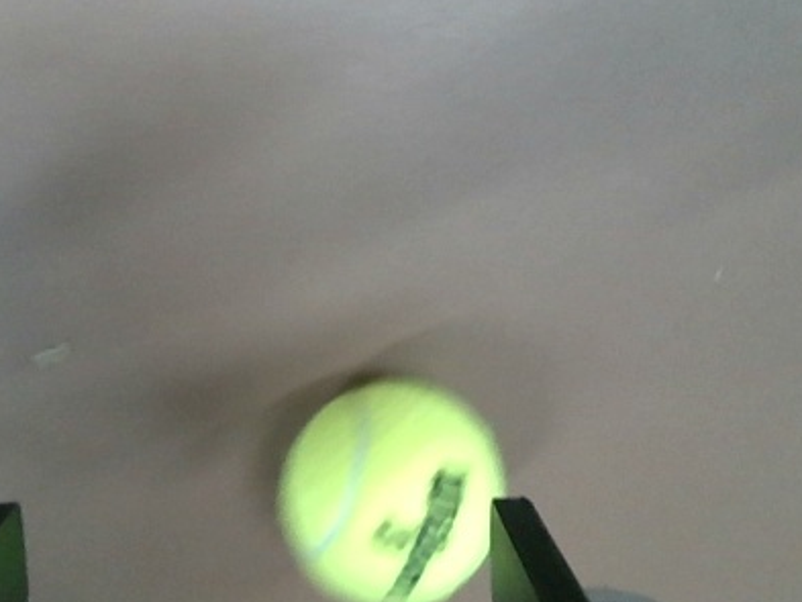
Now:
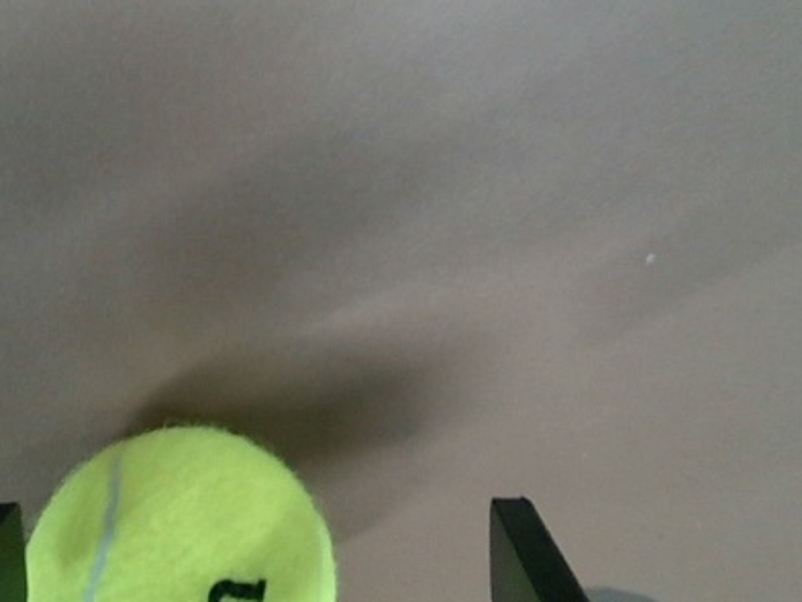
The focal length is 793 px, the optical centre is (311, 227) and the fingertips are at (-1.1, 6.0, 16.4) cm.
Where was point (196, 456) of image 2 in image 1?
[408, 398]
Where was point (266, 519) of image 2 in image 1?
[458, 437]
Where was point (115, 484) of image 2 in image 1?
[356, 415]
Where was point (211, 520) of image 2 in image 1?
[425, 435]
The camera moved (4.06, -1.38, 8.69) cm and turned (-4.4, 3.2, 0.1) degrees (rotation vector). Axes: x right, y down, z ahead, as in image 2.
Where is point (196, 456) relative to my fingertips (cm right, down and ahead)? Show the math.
Same point in image 1: (408, 398)
Lens distortion: small
Without the rotation = (408, 398) rotated by (4.4, -3.2, -0.1) degrees = (363, 334)
Shift in x = 363 − 196 = 167 px
Pixels from centre = 363 − 311 = 52 px
Depth = (focal length × move right − pixels from centre × move ahead) ÷ shift = (793 × 4.06 − 52 × 8.69) ÷ 167 = (3219.58 − 451.88) ÷ 167 = 2767.7 ÷ 167 = 16.6 cm
Right of the camera = (x − centre x) × depth ÷ focal length = (196 − 311) × 16.6 ÷ 793 = -2.4 cm
Down from the camera = (y − centre y) × depth ÷ focal length = (456 − 227) × 16.6 ÷ 793 = 4.8 cm
From the fingertips = (right, down, depth) − fingertips = (-2.4, 4.8, 16.6) − (-1.1, 6.0, 16.4) = (-1.3, -1.2, 0.2) cm
Would closing now pinch that exact spot? maybe
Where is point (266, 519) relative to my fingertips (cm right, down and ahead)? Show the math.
Same point in image 1: (458, 437)
Lens distortion: small
Without the rotation = (458, 437) rotated by (4.4, -3.2, -0.1) degrees = (411, 371)
Shift in y = 371 − 519 = -148 px
Pixels from centre = 371 − 227 = 144 px
Depth = (focal length × move down − pixels from centre × move ahead) ÷ shift = (793 × (-1.38) − 144 × 8.69) ÷ (-148) = (-1094.34 − 1251.36) ÷ (-148) = -2345.7 ÷ (-148) = 15.8 cm
Right of the camera = (x − centre x) × depth ÷ focal length = (266 − 311) × 15.8 ÷ 793 = -0.9 cm
Down from the camera = (y − centre y) × depth ÷ focal length = (519 − 227) × 15.8 ÷ 793 = 5.8 cm
From the fingertips = (right, down, depth) − fingertips = (-0.9, 5.8, 15.8) − (-1.1, 6.0, 16.4) = (0.2, -0.2, -0.6) cm
Would closing now pinch that exact spot? yes
